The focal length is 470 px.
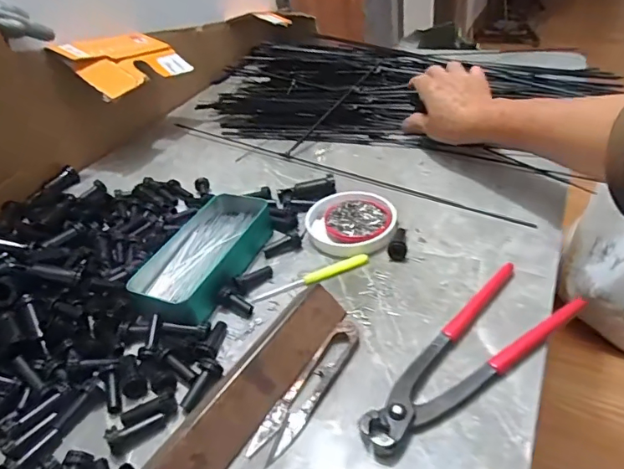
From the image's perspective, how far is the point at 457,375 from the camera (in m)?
0.330

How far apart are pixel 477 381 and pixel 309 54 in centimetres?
60.9

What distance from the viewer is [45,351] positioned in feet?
1.255

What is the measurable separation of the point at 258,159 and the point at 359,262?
25.5 centimetres

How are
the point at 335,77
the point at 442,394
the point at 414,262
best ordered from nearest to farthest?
the point at 442,394, the point at 414,262, the point at 335,77

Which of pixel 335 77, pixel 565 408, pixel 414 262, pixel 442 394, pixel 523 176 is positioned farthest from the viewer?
pixel 565 408

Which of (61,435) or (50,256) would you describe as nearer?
(61,435)

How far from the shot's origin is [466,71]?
557 mm

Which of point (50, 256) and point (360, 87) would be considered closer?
point (50, 256)

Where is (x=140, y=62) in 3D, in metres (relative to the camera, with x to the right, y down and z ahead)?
(-0.236, -0.237, 0.648)

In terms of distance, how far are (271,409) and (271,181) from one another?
0.311 metres

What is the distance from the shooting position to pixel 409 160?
1.873 feet

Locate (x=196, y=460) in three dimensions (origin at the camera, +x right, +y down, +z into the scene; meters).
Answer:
(-0.071, 0.139, 0.291)

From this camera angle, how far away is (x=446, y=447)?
11.58 inches

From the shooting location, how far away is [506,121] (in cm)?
45.8

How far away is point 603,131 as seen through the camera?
38.2 centimetres

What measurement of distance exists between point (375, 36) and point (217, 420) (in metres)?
1.643

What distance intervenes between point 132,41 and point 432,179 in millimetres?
485

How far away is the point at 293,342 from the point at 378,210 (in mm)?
186

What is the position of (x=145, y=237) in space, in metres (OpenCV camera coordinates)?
(-0.178, 0.003, 0.500)

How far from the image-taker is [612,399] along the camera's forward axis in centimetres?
114.7

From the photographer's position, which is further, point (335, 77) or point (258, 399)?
point (335, 77)

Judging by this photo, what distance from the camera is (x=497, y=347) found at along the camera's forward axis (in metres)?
0.350
